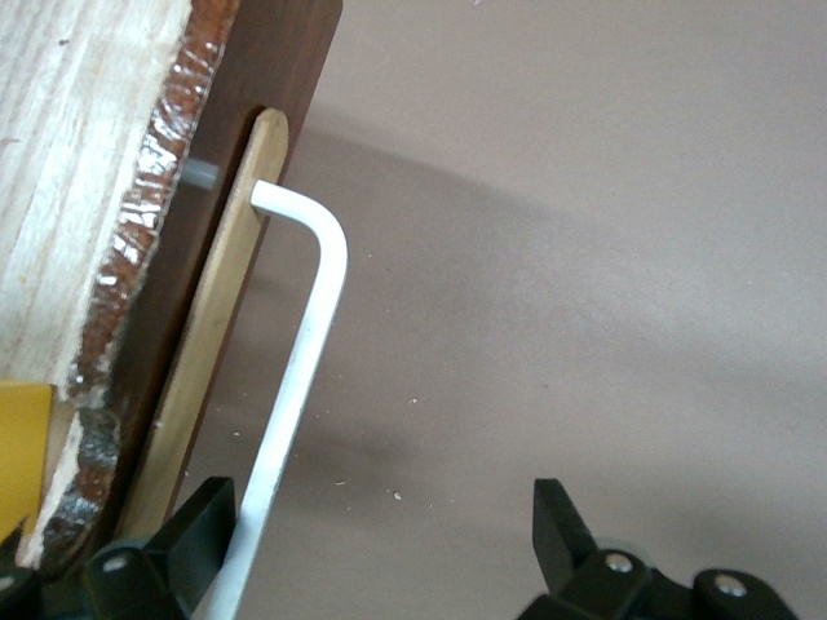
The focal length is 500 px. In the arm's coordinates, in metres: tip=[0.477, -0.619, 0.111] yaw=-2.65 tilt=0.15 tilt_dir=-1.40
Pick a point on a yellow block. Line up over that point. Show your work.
Yellow block: pixel (23, 401)
Going straight down, the gripper lands at: (390, 435)
Error right in the image: about -0.103 m
Error up in the image: about 0.038 m
Image right, in the arm's axes = (cos(yaw), sin(yaw)) = (cos(-2.65), sin(-2.65)) = (-0.882, -0.472)
Image up, in the arm's axes = (-sin(yaw), cos(yaw)) = (0.472, -0.882)
Move = error right * image right + error up * image up = -0.103 * (-0.882, -0.472) + 0.038 * (0.472, -0.882) = (0.109, 0.015) m
Goal = tip + move = (0.477, -0.619) + (0.109, 0.015) = (0.586, -0.604) m
Distance to move = sqrt(0.109^2 + 0.015^2) = 0.110 m
Lined up to begin with (within 0.02 m)? 0.110 >= 0.02, so no
